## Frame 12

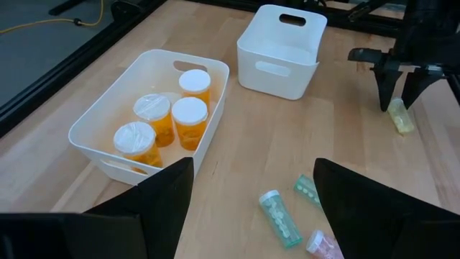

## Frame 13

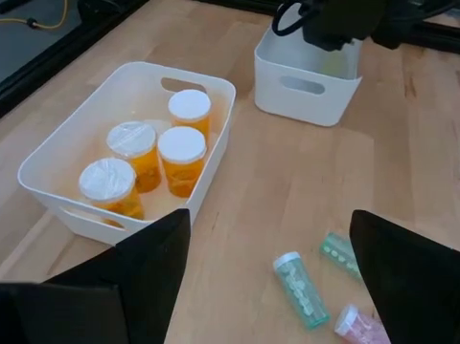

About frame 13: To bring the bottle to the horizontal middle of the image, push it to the right.
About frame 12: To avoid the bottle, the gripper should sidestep right.
